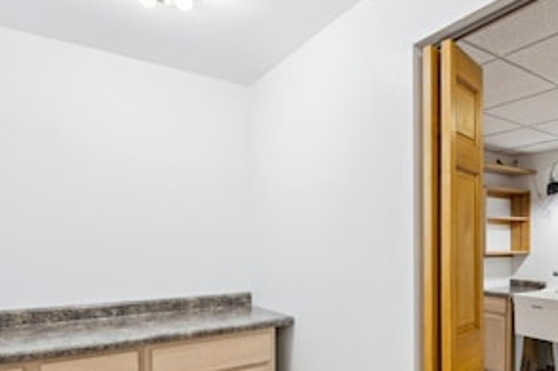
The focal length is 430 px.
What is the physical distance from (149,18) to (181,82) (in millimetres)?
618

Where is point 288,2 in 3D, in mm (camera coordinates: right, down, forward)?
(83, -787, 2083)

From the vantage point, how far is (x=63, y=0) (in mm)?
2300

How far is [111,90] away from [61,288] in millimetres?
1113

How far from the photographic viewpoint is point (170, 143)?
2.89 meters

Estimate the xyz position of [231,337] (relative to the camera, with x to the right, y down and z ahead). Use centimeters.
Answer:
(-22, 81, 229)

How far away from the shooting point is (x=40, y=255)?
255 centimetres

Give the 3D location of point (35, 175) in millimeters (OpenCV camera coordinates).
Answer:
(-1167, -12, 2592)

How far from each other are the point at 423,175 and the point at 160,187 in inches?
69.1

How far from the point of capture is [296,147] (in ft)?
8.10

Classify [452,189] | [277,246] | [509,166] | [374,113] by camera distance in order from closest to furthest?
[452,189]
[374,113]
[277,246]
[509,166]

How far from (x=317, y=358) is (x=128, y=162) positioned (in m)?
1.55

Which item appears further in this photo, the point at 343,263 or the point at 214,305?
the point at 214,305

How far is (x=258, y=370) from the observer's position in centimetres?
232

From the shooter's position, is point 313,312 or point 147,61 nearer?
point 313,312

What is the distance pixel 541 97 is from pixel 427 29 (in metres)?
1.55

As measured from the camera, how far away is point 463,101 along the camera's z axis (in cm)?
162

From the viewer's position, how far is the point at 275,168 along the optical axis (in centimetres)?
270

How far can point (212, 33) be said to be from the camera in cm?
244

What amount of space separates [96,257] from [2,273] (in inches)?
15.4

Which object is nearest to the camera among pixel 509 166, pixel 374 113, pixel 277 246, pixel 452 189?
pixel 452 189

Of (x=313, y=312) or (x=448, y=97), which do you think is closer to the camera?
(x=448, y=97)

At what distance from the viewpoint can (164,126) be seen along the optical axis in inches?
114
